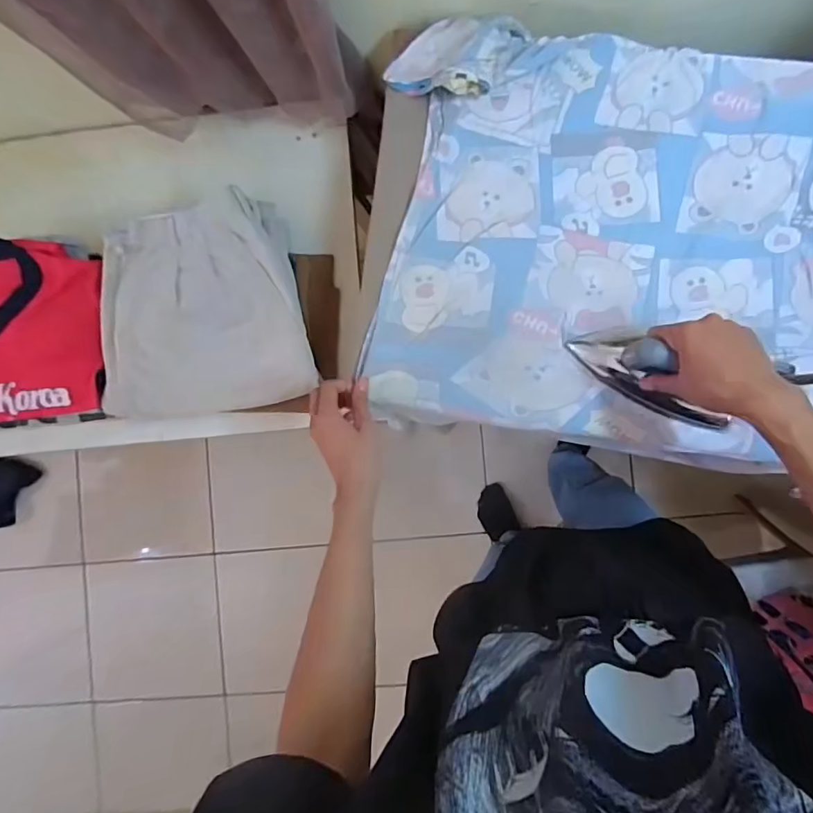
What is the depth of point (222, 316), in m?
0.670
